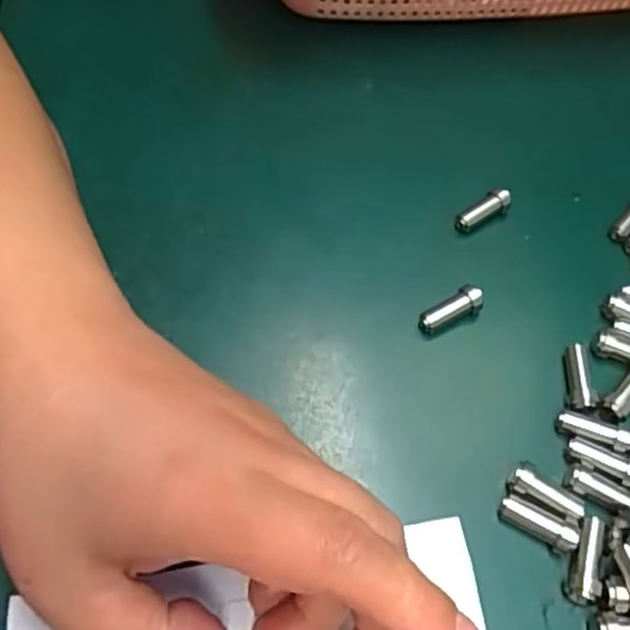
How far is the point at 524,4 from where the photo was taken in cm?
35.2

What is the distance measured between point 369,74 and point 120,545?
0.267 meters

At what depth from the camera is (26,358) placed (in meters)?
0.208

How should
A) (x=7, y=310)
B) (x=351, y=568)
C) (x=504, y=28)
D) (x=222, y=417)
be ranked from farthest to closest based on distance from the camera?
1. (x=504, y=28)
2. (x=7, y=310)
3. (x=222, y=417)
4. (x=351, y=568)

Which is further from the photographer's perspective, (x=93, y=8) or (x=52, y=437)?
(x=93, y=8)

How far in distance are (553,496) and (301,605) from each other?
9.2 cm

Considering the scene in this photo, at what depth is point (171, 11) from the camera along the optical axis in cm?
39.0

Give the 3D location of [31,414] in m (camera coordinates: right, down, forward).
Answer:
(-0.073, 0.025, 0.200)

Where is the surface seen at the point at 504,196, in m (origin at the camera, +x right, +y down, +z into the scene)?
(0.085, -0.053, 0.303)

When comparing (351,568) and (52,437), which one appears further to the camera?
(52,437)

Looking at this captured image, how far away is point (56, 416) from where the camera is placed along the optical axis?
19.8 centimetres

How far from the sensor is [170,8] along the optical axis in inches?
15.39

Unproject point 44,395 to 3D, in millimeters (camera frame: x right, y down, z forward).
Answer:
(-70, 20, 202)

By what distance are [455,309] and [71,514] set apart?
154 mm

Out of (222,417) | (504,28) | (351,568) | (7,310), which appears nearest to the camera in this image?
(351,568)

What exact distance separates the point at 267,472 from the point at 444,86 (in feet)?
0.822

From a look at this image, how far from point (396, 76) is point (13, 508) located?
27.1cm

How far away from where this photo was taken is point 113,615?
0.638 feet

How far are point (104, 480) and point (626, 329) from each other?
20.0 cm

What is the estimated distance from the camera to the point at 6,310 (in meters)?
0.216

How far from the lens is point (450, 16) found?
1.166 ft

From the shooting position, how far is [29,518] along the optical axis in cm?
19.7
